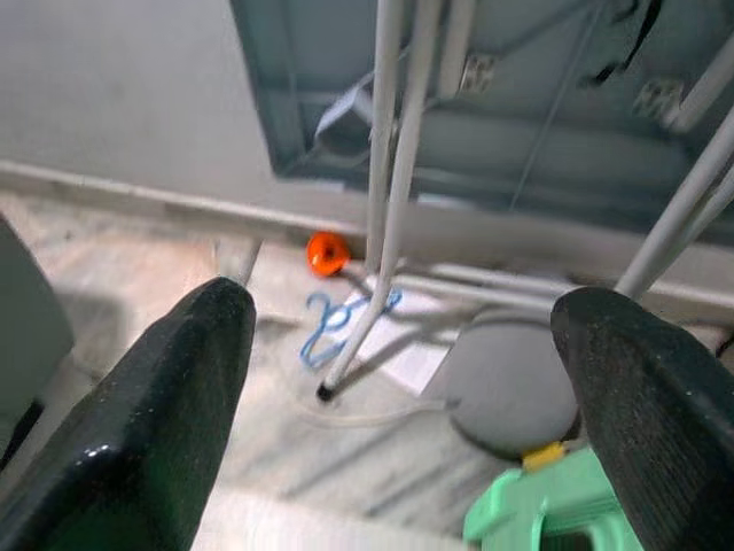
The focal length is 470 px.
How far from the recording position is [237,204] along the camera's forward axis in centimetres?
100.6

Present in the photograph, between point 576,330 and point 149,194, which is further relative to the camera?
point 149,194

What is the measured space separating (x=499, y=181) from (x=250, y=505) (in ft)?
2.10

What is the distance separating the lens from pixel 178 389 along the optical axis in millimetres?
62

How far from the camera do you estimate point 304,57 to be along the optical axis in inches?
22.62

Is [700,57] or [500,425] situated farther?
[500,425]

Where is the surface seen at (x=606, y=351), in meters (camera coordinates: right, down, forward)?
(0.041, 0.014, 0.080)

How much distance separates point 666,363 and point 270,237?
1.03 meters

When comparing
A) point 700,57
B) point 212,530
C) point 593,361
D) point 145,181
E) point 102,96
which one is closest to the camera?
point 593,361

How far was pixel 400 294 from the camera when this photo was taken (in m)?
0.98

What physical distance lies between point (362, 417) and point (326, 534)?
0.637 ft

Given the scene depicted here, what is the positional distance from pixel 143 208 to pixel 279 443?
2.109ft

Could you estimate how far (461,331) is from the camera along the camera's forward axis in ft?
2.87

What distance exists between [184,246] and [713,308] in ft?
3.68

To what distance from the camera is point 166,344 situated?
0.07 meters

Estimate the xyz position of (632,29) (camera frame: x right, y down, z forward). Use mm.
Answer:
(264, -242, 462)

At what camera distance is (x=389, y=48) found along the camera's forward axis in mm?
470

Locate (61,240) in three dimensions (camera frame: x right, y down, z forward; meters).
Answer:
(-0.708, -0.071, 1.063)

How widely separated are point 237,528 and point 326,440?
19.1 centimetres

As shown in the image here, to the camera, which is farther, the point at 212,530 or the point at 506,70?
the point at 212,530

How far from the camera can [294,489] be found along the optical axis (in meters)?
0.77

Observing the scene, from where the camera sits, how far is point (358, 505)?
2.478 feet

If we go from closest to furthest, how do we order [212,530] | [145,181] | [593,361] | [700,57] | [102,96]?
[593,361]
[700,57]
[212,530]
[102,96]
[145,181]
